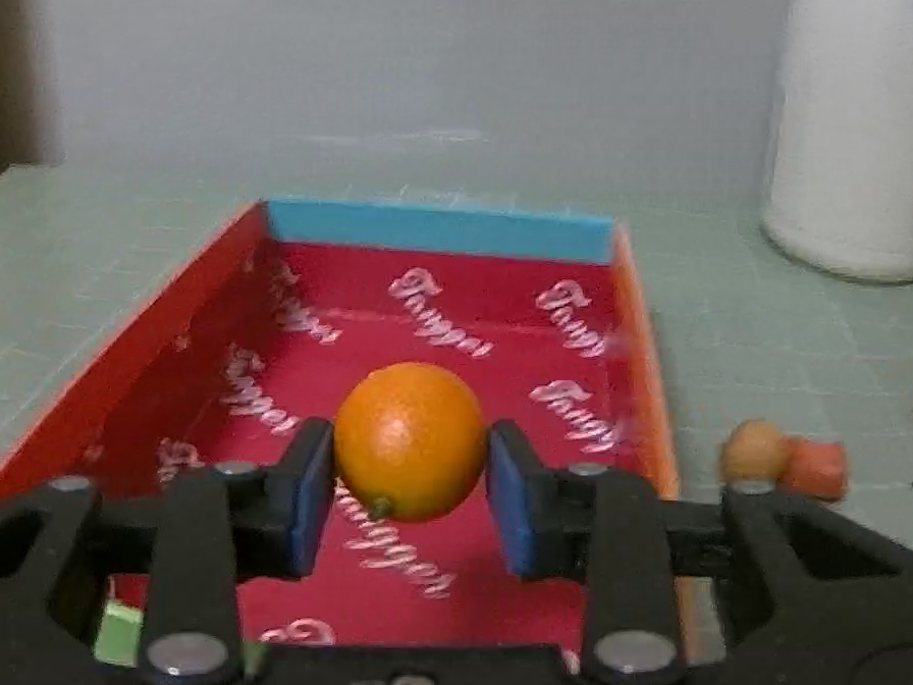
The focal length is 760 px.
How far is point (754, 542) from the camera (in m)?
0.080
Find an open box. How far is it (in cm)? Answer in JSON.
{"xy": [434, 233], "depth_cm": 34.3}
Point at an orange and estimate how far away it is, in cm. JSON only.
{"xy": [411, 442], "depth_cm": 13.7}
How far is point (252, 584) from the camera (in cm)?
21.0
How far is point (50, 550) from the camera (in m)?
0.075
